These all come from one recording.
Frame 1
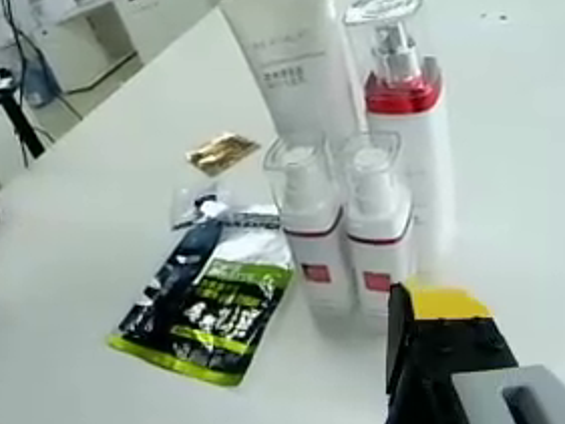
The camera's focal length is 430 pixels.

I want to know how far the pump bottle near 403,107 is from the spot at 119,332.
Close to 24.8 cm.

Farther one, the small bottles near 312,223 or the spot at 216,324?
The farther one is the spot at 216,324.

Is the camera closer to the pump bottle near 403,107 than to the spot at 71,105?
yes

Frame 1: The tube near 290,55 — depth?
Looks like 20.7 cm.

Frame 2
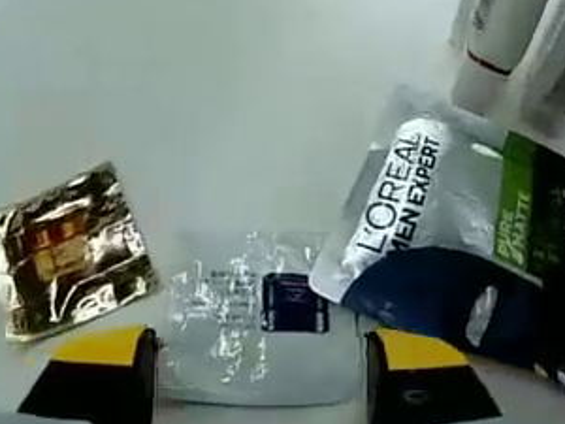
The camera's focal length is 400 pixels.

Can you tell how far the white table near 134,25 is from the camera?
Depth: 21.6 cm.

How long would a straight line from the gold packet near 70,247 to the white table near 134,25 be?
Estimated: 15.1 cm.

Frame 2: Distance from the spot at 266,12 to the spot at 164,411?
Best guess: 22.3 cm.

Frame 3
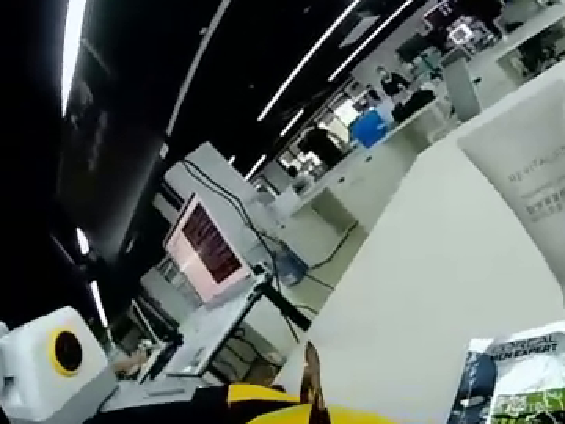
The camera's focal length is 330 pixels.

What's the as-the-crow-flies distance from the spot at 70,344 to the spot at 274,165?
About 567.1 cm apart.

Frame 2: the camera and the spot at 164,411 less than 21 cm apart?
yes

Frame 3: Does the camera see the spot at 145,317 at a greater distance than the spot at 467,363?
yes

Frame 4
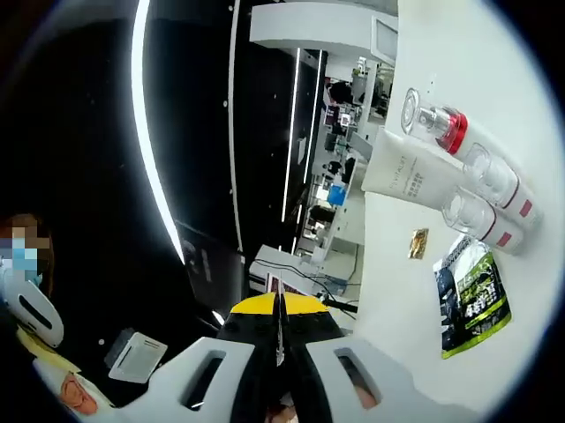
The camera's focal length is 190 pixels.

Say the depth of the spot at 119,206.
I'd say 148.9 cm.

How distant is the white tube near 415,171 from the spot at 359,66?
roughly 582.4 cm

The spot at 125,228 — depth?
Looks like 161.0 cm.

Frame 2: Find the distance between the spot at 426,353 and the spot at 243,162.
Roughly 10.7 cm in a straight line.

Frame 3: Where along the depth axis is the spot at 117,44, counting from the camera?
The depth is 229.2 cm.

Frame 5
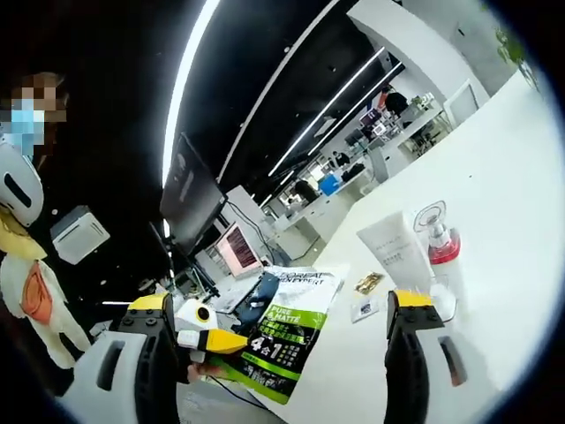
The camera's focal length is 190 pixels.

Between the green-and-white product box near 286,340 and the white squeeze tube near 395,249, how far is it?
Roughly 14.3 cm.

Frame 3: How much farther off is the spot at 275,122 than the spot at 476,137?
Something like 564.4 cm.

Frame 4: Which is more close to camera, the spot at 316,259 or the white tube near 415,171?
It looks like the white tube near 415,171 is nearer.

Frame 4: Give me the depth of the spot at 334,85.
It's roughly 345.4 cm from the lens.

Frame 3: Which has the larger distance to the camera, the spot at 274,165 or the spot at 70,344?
The farther one is the spot at 274,165.

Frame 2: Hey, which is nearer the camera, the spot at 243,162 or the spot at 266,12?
That would be the spot at 243,162.

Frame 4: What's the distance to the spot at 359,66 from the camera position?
Around 367.1 cm.

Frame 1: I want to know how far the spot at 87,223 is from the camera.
Looks like 43.3 cm.

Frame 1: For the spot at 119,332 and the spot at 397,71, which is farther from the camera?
the spot at 119,332

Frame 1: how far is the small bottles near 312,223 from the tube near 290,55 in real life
Around 8.5 cm.

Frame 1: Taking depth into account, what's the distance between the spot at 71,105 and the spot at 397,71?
Roughly 368.1 cm.

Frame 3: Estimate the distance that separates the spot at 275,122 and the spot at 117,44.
I get 370.6 cm.

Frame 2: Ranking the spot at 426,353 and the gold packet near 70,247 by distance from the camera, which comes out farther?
The farther one is the gold packet near 70,247.

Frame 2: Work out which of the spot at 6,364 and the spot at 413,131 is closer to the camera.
It looks like the spot at 6,364 is nearer.

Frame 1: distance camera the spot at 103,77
358.0 cm or so.

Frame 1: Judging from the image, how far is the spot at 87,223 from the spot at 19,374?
The distance is about 19.9 cm.

